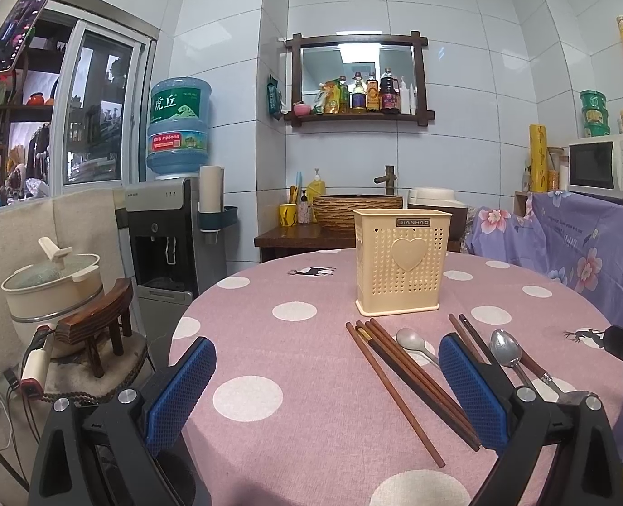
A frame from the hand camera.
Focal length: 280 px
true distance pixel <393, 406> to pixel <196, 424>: 7.2in
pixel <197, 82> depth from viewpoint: 33.8in
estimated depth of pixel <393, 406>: 8.7in
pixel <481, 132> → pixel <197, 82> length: 54.8in
